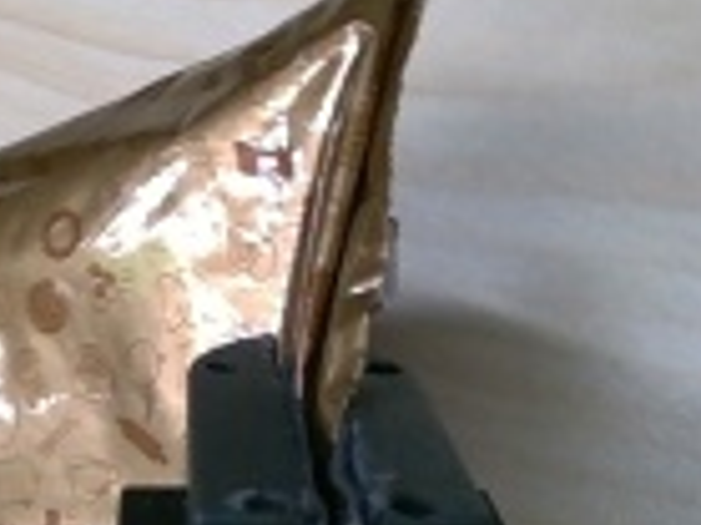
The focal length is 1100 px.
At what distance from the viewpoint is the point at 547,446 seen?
0.460 feet

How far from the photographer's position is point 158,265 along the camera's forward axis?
0.332ft

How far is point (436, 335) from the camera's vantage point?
152 millimetres

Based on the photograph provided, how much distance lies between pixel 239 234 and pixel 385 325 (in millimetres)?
61

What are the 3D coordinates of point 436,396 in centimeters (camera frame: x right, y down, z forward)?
(1.1, 1.8, 14.9)

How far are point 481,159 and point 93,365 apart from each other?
76 millimetres

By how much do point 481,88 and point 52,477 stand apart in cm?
9.2

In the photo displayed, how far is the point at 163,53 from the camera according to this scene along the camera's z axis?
19.5 cm

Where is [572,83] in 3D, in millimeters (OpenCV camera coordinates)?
(30, -25, 162)

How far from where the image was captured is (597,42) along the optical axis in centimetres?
16.3

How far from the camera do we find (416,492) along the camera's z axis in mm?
78

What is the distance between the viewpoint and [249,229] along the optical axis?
0.097m

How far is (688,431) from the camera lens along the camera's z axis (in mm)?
135

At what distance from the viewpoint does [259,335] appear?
9.7 centimetres

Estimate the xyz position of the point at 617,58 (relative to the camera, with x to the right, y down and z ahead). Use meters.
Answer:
(0.036, -0.028, 0.161)
